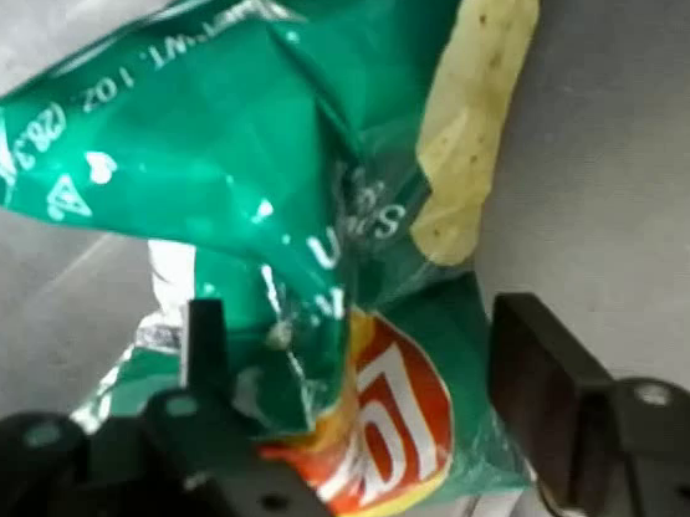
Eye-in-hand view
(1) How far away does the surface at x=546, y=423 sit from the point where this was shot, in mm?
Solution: 144 millimetres.
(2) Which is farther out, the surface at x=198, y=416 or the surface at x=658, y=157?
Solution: The surface at x=658, y=157.
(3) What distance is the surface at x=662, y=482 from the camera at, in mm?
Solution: 101 millimetres.
